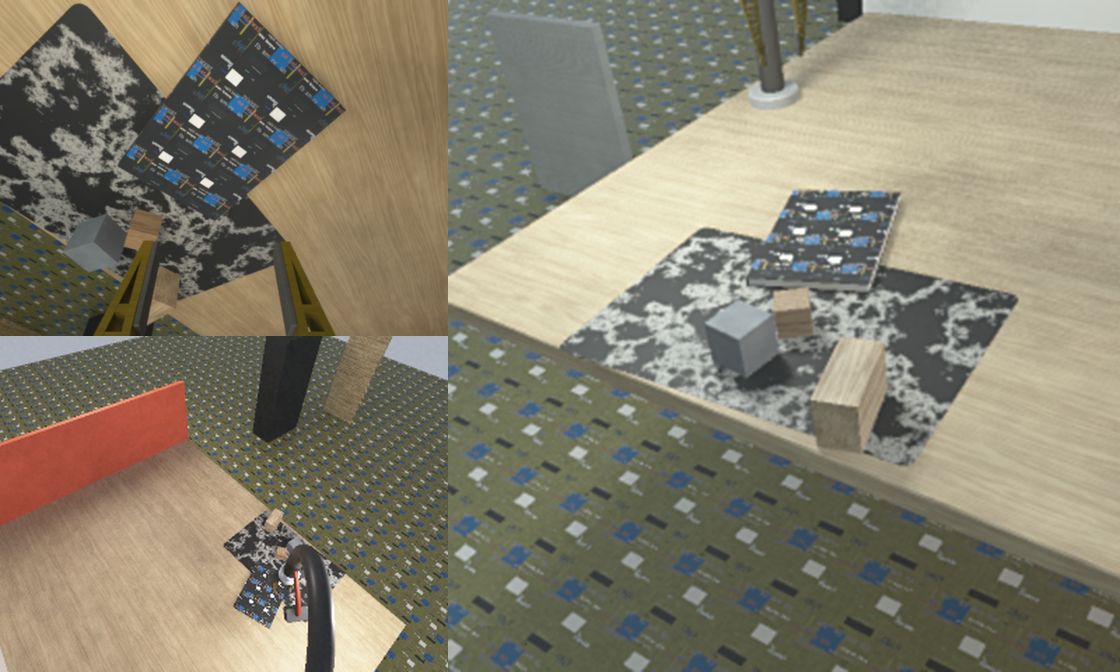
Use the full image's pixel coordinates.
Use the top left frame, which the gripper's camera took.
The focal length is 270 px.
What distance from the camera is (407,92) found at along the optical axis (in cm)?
29.5

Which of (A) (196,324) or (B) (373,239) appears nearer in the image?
(B) (373,239)

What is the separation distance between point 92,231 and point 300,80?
333 mm

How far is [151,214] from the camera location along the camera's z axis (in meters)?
0.399

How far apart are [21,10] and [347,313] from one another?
72.8cm

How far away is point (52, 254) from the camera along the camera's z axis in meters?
1.644

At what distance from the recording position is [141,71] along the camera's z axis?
0.918 ft

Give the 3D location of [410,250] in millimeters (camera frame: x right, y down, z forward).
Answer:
(313, 138, 459)

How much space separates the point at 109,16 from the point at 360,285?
1.911 feet

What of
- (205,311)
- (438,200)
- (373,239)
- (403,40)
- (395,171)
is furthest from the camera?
(205,311)

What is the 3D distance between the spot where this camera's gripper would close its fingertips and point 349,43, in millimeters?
255

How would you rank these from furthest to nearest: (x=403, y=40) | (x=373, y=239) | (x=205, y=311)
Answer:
(x=205, y=311) → (x=373, y=239) → (x=403, y=40)

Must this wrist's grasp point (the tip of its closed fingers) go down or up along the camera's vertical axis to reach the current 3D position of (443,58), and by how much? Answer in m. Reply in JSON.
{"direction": "up", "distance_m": 0.140}

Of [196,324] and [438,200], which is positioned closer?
[438,200]

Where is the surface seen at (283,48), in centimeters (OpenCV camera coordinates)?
(5.6, -11.2, 25.5)

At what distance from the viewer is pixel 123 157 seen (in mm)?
337

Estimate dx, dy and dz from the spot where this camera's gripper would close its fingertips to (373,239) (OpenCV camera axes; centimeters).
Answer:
(24.4, 8.4, 33.8)

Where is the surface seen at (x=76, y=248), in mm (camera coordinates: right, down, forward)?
(-199, 109, 369)

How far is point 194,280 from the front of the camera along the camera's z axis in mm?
510

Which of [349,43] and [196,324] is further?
[196,324]

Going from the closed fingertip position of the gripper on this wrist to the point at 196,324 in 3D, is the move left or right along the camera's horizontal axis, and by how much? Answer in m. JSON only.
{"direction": "left", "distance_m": 0.058}

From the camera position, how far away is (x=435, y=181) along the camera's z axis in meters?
0.370

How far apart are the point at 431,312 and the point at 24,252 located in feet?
6.407

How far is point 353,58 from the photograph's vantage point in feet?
0.899

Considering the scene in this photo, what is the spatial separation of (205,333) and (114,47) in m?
0.638

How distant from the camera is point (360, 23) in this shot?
0.255 m

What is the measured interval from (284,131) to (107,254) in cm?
28.8
